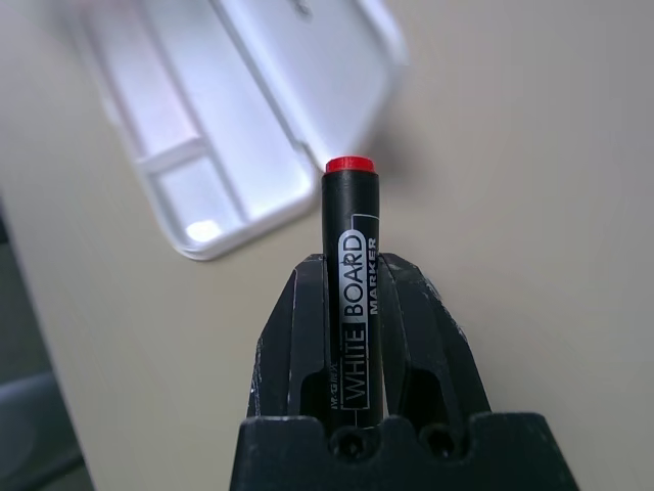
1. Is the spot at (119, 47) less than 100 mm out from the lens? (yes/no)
no
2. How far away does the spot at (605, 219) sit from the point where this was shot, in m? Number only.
0.225
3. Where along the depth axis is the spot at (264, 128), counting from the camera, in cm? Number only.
23.3
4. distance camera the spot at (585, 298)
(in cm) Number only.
21.3
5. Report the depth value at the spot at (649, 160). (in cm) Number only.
23.5
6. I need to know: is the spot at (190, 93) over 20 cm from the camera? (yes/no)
yes
